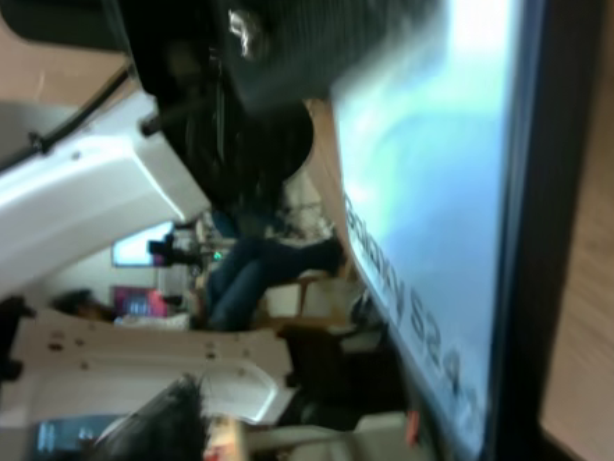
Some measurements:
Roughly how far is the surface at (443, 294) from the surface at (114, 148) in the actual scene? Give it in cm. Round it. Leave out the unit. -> 19
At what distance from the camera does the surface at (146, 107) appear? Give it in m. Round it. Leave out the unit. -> 0.22
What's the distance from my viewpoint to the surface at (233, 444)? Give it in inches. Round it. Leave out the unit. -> 64
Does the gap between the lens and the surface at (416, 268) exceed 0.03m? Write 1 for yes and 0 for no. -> 1
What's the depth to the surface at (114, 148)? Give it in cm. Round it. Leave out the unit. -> 21
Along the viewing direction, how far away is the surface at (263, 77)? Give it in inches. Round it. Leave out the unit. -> 4
